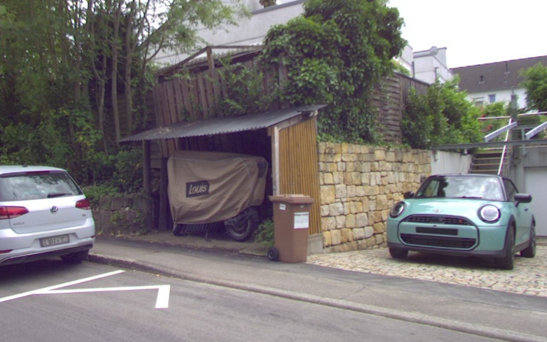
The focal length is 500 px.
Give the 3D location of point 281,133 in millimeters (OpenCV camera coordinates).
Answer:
(132, -662, 9257)

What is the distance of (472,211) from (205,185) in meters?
4.01

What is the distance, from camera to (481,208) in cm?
740

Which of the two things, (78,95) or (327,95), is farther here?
(78,95)

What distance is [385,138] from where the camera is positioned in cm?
1115

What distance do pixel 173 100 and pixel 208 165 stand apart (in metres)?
2.97

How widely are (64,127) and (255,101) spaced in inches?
183

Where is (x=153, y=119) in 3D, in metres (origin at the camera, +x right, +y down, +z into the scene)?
(-2.74, -1.13, 11.14)

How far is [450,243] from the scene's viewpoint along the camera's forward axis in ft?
24.0

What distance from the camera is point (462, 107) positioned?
47.7 ft

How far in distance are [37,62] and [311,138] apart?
914 cm

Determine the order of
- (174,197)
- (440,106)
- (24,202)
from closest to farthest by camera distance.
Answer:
(24,202) < (174,197) < (440,106)

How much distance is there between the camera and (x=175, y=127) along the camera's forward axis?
30.8 feet

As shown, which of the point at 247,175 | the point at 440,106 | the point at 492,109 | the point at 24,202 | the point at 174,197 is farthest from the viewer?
the point at 492,109

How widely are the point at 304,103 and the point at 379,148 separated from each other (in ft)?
7.27

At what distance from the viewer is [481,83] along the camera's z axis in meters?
52.5

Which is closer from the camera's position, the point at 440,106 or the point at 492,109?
the point at 440,106

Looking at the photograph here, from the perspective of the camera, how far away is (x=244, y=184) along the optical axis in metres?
8.03

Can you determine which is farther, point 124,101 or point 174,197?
point 124,101

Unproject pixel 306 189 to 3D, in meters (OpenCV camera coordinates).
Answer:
(0.50, 0.29, 8.10)

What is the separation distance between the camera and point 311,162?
8278 millimetres

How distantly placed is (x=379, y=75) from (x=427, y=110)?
10.0 feet

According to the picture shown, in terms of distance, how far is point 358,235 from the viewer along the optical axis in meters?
9.52
